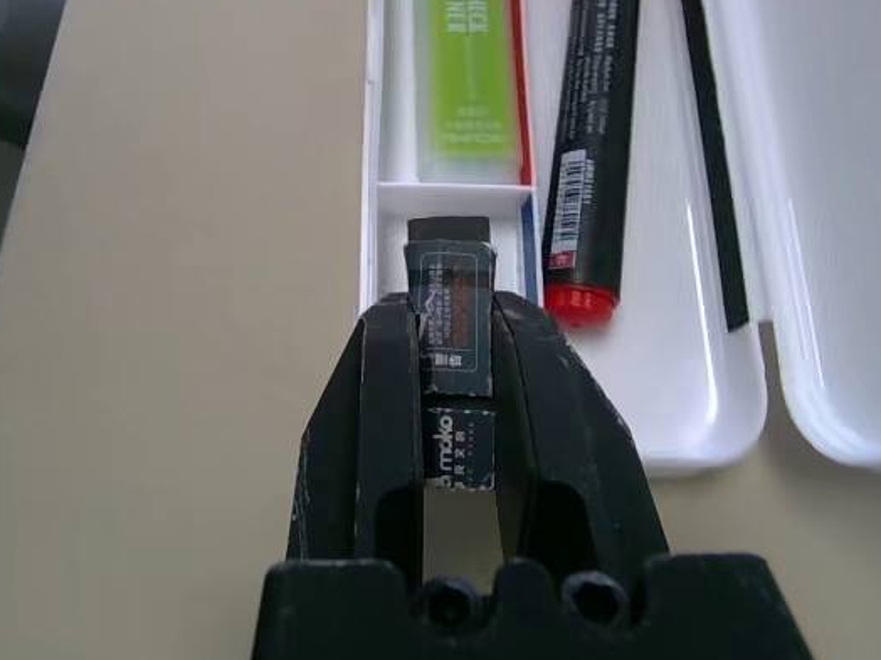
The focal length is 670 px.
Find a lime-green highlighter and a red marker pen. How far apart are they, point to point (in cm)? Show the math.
Lime-green highlighter: at (463, 39), depth ≈ 16.6 cm
Red marker pen: at (589, 170), depth ≈ 15.4 cm
Offset in the image plane ≈ 4.5 cm
Depth offset = 16.6 - 15.4 = 1.2 cm
Total distance = √(offset in the image plane² + depth offset²) = √(4.5² + 1.2²) = 4.7 cm
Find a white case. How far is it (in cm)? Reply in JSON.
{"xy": [821, 0], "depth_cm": 14.9}
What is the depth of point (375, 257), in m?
0.155
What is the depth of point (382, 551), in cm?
7.4
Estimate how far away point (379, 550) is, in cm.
7.3
